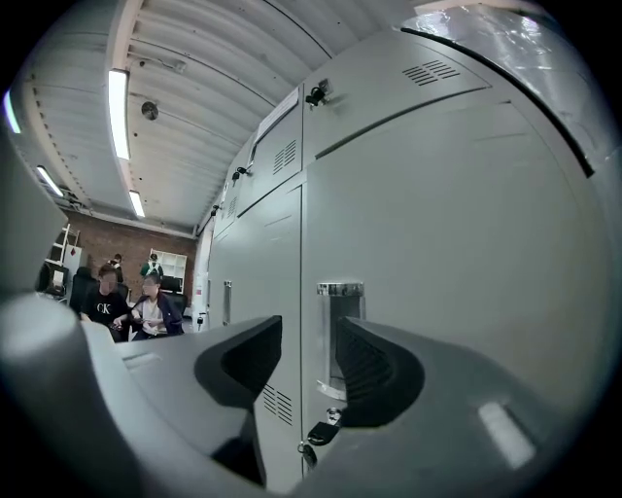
Which is nearer to the camera, would you say: the spot at pixel (174, 253) or the spot at pixel (271, 171)?
Answer:
the spot at pixel (271, 171)
The spot at pixel (352, 265) or the spot at pixel (349, 134), farther from camera?
Answer:
the spot at pixel (349, 134)
Tell me how far into the scene the spot at pixel (252, 129) sits, measured from the camera.
Answer:
roughly 1.391 meters
When you look at this photo, can you tell me which of the two, the spot at pixel (412, 198) or the spot at pixel (204, 255), is positioned farther away from the camera that took it?
Answer:
the spot at pixel (204, 255)
Let me check the distance from the spot at pixel (271, 171) to the spot at pixel (349, 134).
Answer:
roughly 0.190 meters
Give me the direct distance from the spot at pixel (412, 198) to the spot at pixel (174, 253).
Answer:
roughly 4.861 meters
